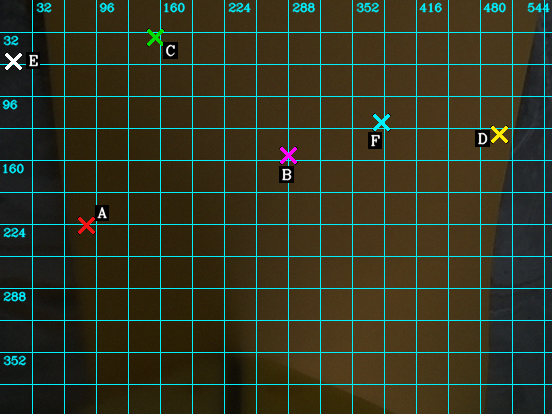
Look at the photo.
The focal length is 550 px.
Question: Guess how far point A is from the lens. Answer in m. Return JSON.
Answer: {"result_m": 0.070}

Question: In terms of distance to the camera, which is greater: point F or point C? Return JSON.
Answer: {"result": "point F"}

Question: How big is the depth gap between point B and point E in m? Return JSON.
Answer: {"result_m": 0.027}

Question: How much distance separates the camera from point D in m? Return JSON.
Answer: {"result_m": 0.118}

